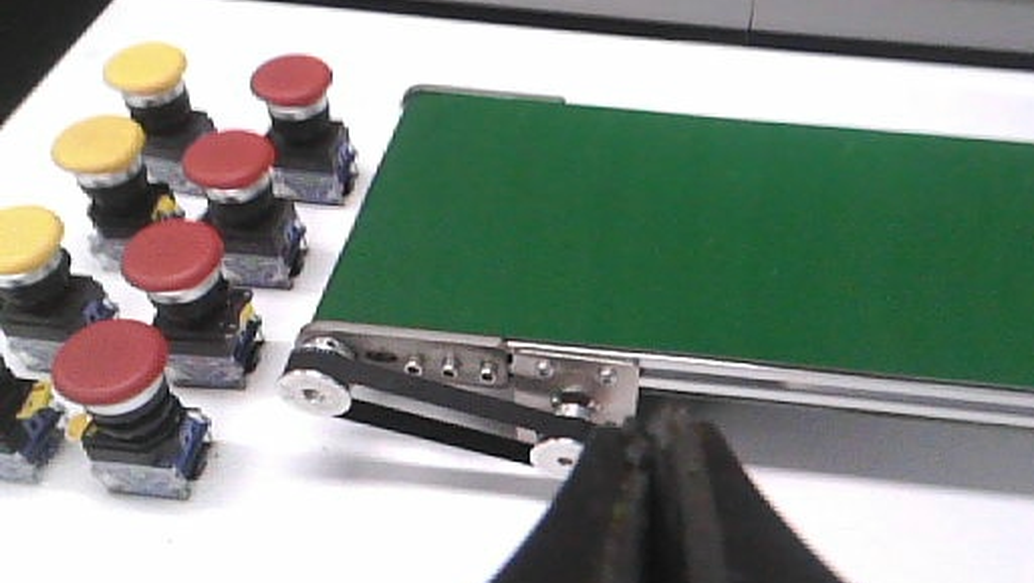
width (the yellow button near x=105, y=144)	37 mm
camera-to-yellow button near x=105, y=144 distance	437 mm
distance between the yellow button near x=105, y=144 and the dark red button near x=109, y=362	128 mm
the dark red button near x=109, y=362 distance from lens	356 mm
